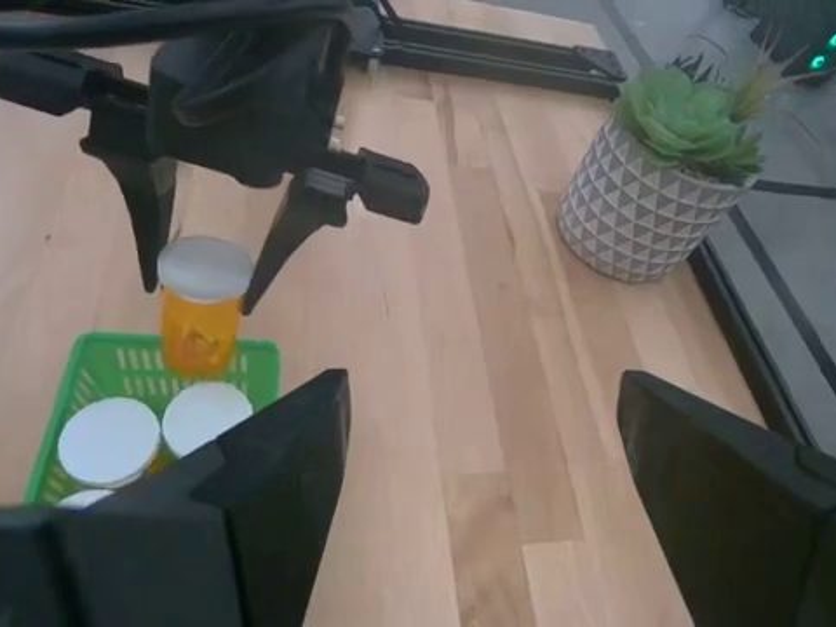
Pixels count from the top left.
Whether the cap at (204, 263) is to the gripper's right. No.
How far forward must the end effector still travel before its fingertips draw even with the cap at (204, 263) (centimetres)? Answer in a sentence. In the pointing direction, the distance still to close between the jaws and the cap at (204, 263) is 17.4 centimetres.
